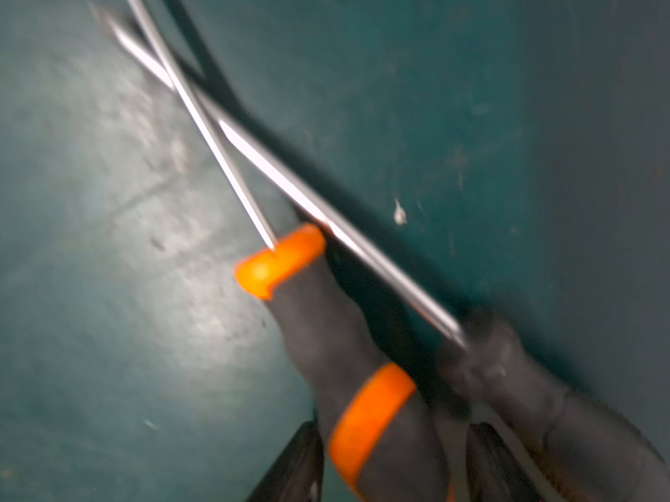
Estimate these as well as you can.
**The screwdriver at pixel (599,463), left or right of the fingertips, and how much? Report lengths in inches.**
2.1 inches to the right

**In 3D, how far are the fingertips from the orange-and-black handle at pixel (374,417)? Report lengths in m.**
0.026 meters

